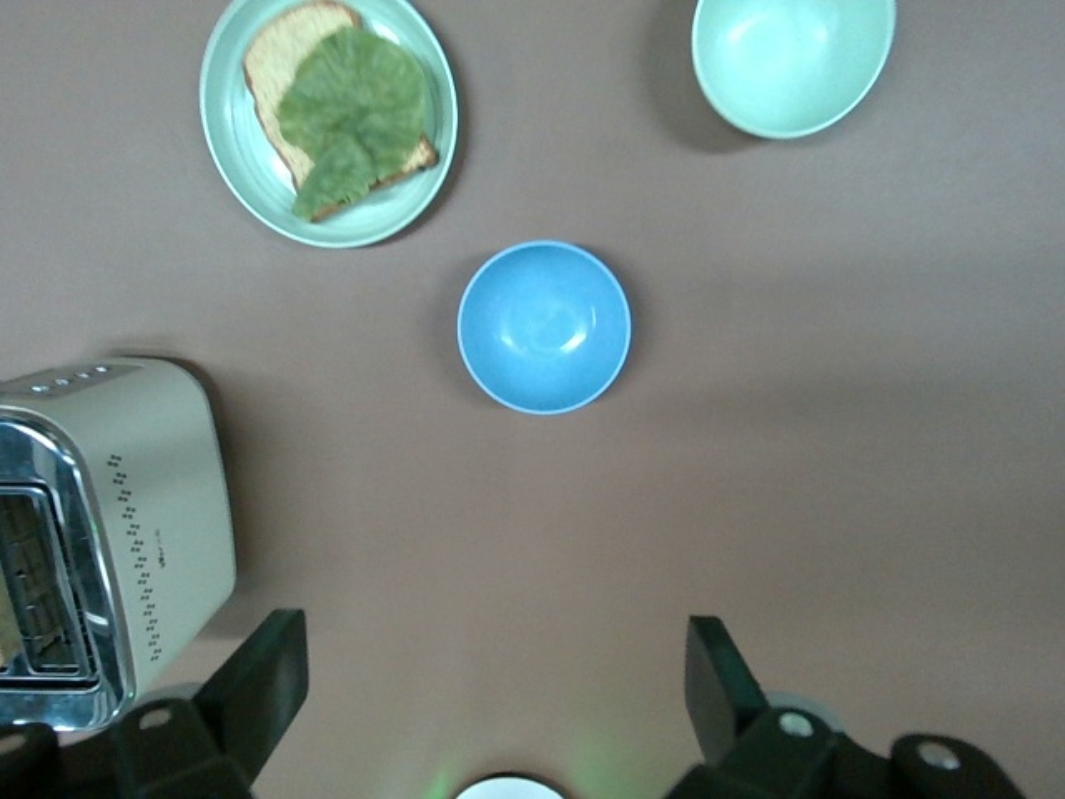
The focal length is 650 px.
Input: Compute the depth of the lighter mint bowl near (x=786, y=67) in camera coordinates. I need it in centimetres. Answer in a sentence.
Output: The estimated depth of the lighter mint bowl near (x=786, y=67) from the camera is 48.1 centimetres.
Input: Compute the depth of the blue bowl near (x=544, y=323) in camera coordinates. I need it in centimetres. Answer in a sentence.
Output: The estimated depth of the blue bowl near (x=544, y=323) from the camera is 53.5 centimetres.
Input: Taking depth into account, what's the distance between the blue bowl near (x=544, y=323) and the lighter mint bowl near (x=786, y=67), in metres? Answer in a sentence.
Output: The 3D distance between the blue bowl near (x=544, y=323) and the lighter mint bowl near (x=786, y=67) comes to 0.265 metres.
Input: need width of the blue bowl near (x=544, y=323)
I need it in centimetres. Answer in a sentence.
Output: The width across the blue bowl near (x=544, y=323) works out to 13.5 centimetres.
